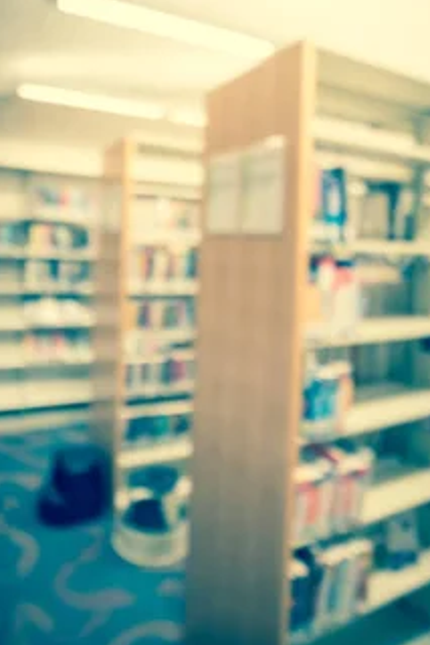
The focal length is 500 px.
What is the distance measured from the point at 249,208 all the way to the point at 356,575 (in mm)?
1425

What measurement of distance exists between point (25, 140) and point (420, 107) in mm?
4048

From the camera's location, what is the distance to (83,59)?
342 cm

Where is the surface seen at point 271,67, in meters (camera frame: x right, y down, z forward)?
(0.19, -0.89, 1.63)

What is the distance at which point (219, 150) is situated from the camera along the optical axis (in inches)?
78.5

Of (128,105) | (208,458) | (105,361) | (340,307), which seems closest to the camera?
(340,307)

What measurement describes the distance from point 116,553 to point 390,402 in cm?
184

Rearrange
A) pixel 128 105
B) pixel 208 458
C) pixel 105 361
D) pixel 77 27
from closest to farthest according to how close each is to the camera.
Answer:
pixel 208 458
pixel 77 27
pixel 105 361
pixel 128 105

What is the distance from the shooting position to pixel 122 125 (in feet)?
17.1

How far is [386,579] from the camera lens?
7.60 feet

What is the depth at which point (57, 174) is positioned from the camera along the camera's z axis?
15.9ft

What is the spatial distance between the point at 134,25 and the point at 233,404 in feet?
7.65

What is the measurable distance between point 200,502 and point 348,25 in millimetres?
2821

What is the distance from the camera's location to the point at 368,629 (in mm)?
2582

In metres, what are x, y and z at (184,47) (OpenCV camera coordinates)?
(-0.22, -1.97, 3.27)

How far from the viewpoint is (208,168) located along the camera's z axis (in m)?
2.04

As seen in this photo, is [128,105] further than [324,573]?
Yes

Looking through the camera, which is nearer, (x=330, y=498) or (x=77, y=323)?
(x=330, y=498)

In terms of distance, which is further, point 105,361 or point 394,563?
point 105,361

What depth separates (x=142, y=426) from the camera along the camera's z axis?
372 cm

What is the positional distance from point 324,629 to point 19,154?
460cm

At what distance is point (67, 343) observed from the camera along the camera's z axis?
488 centimetres

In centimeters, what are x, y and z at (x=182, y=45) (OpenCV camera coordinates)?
(-23, -196, 323)
